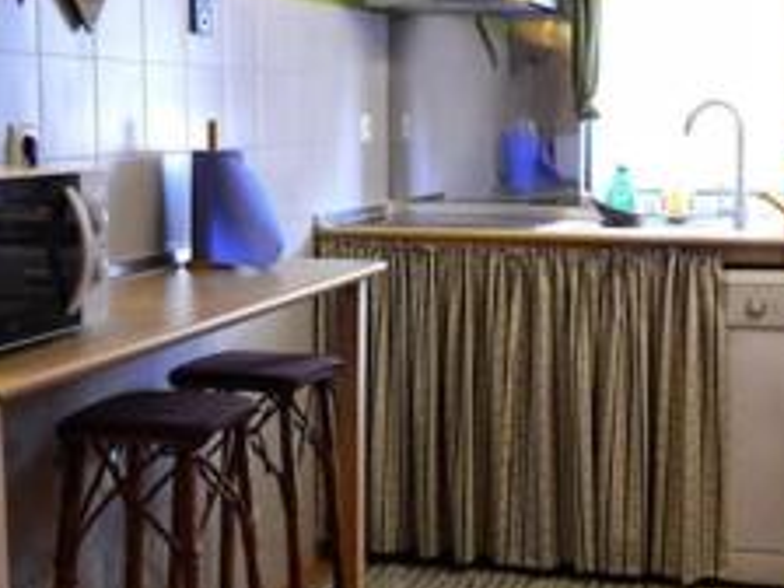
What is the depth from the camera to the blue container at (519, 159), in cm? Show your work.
Opposite edges: (521, 121), (521, 198)
Actual size across the view ≈ 23.7 cm
Size in the image = 198 - 121 = 77 px
Focal length ≈ 1400 px
Distance from the camera = focal length * actual size / size in the image = 1400 * 23.7 / 77 = 430.9 cm
